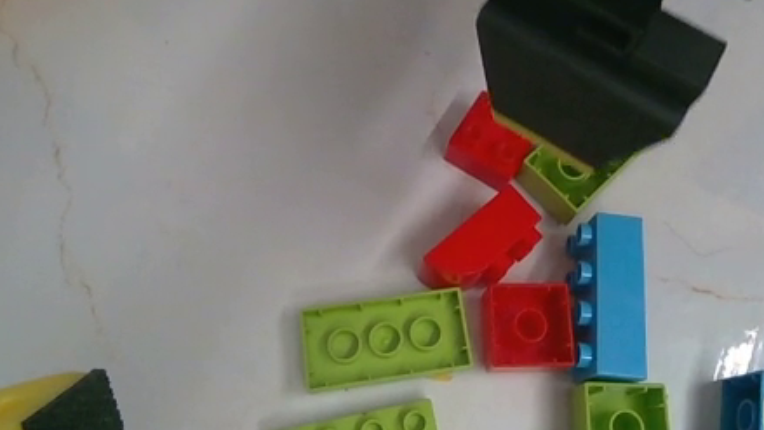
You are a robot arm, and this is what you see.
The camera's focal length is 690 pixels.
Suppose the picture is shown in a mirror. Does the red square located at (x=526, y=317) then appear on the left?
Yes
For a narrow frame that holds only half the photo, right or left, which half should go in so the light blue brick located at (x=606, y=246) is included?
Right
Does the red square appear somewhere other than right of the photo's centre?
No
